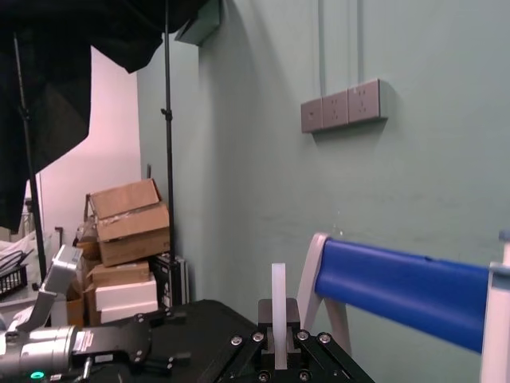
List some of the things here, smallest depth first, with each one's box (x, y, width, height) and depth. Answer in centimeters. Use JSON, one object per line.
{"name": "blue and white rack", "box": [297, 232, 213, 151], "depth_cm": 26.1}
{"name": "wall power socket", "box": [301, 79, 88, 54], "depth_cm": 73.1}
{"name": "black cloth", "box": [91, 300, 166, 83], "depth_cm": 74.1}
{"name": "black cloth", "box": [0, 0, 207, 230], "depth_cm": 110.1}
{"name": "black basket", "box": [0, 265, 27, 34], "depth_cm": 111.2}
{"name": "black tripod stand", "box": [161, 0, 22, 306], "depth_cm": 147.2}
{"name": "white box", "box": [100, 300, 58, 23], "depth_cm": 159.5}
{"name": "white box", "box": [96, 274, 61, 37], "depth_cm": 161.5}
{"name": "brown cardboard box", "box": [90, 261, 60, 26], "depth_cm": 166.0}
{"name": "brown cardboard box", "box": [90, 180, 81, 87], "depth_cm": 176.3}
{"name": "brown cardboard box", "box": [84, 284, 17, 42], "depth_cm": 192.6}
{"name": "brown cardboard box", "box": [66, 278, 18, 50], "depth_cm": 207.4}

